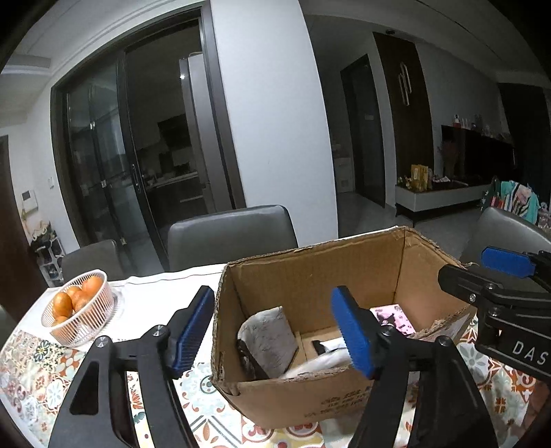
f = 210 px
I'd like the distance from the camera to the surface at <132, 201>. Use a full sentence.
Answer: From the viewpoint of this photo, the surface at <132, 201> is 132 cm away.
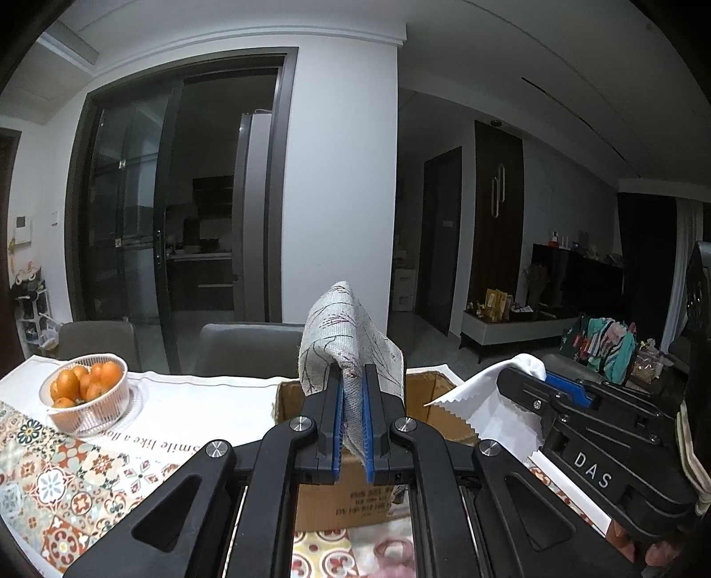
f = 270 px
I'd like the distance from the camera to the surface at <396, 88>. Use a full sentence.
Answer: From the viewpoint of this photo, the surface at <396, 88> is 119 cm away.
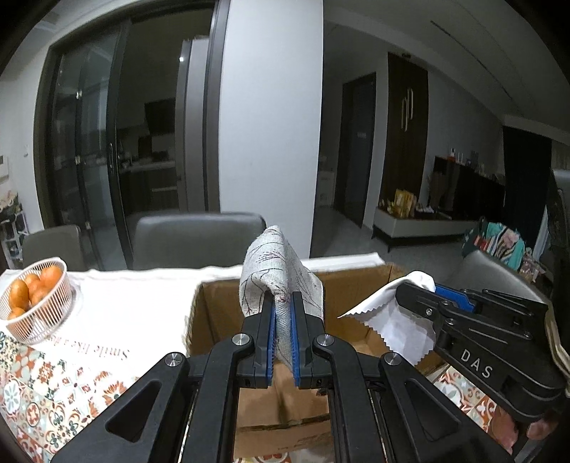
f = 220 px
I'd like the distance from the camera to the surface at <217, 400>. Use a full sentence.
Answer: From the viewpoint of this photo, the surface at <217, 400> is 5 cm away.
